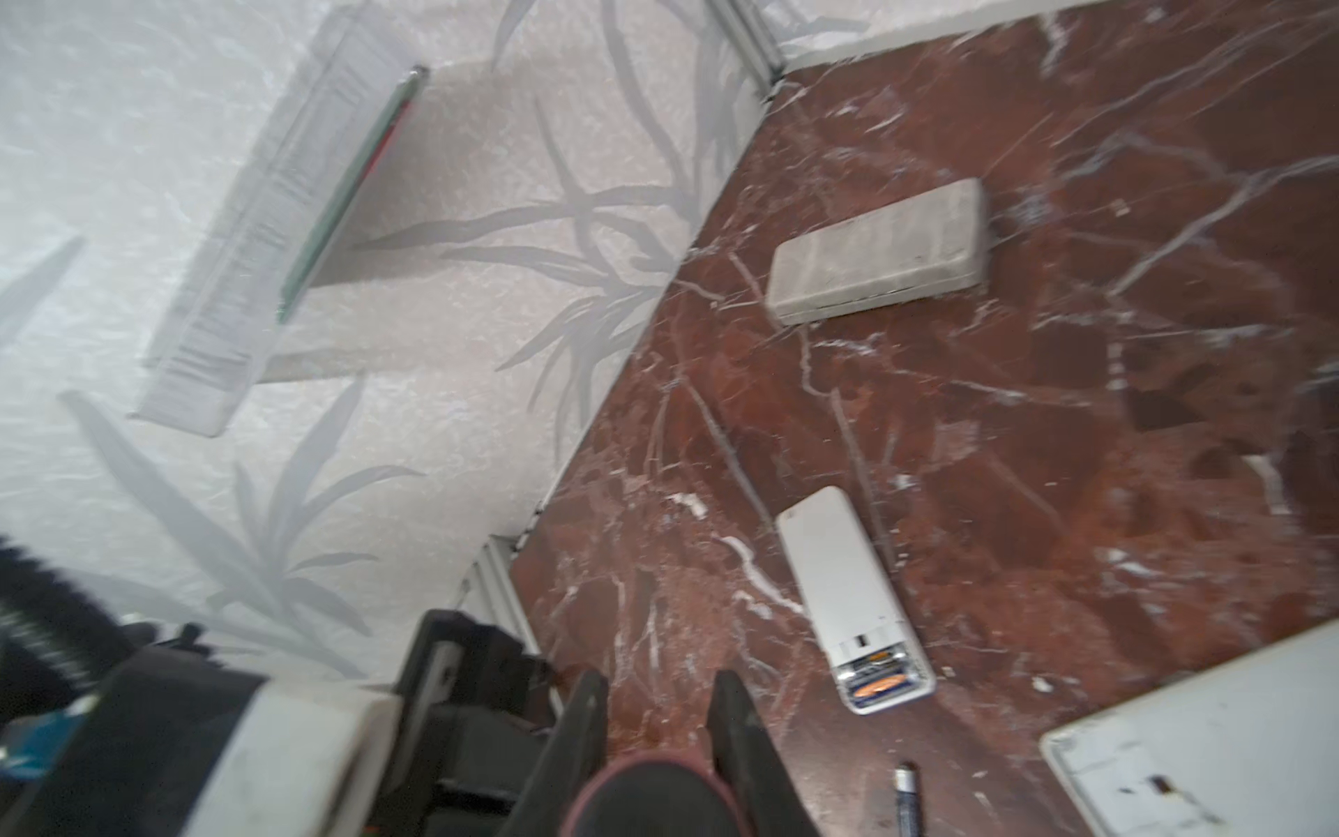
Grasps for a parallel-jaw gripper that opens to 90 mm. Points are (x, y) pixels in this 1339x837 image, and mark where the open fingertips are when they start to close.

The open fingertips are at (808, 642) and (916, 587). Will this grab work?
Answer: Yes

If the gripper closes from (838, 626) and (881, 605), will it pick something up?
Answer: No

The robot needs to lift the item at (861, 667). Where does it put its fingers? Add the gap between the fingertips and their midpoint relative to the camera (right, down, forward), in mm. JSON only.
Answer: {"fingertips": [[802, 614], [902, 567]], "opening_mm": 76, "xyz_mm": [135, 109, 321]}

